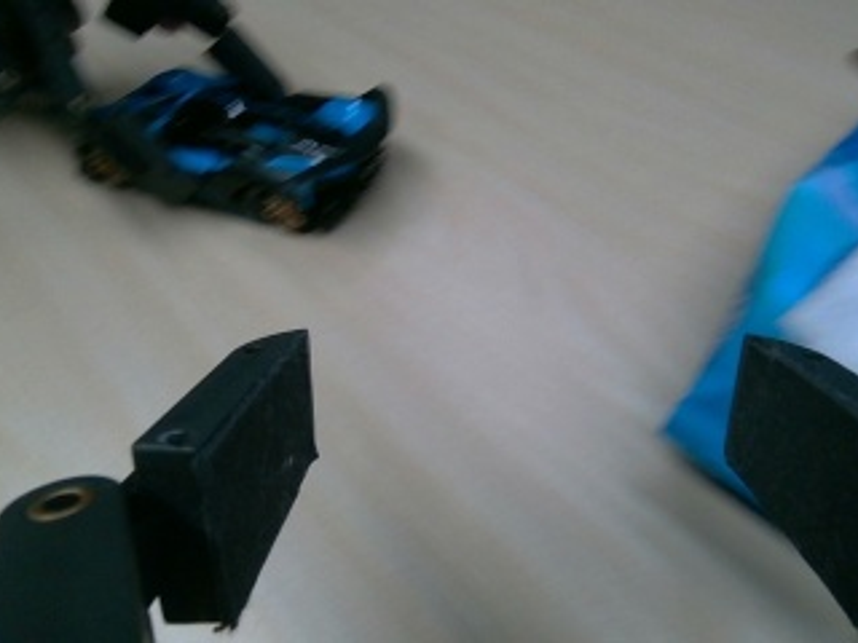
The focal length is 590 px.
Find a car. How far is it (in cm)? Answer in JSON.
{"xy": [269, 159], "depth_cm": 23.0}
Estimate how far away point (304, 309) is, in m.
0.216
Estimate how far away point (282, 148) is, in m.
0.235
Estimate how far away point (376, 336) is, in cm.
20.9
